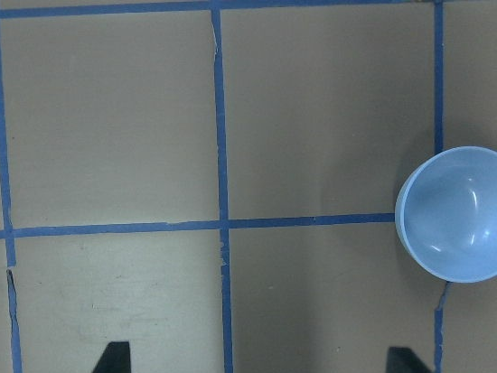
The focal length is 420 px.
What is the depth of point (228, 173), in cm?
46.5
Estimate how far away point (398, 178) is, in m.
0.467
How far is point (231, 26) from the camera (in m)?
0.453
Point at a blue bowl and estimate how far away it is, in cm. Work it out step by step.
Location: (445, 211)
Edge pixels: (445, 151), (445, 279)
Span in the image = 279 - 151 = 128 px
Real span ≈ 12.9 cm
Distance = focal length × real span / span in the image = 420 × 12.9 / 128 = 42.3 cm
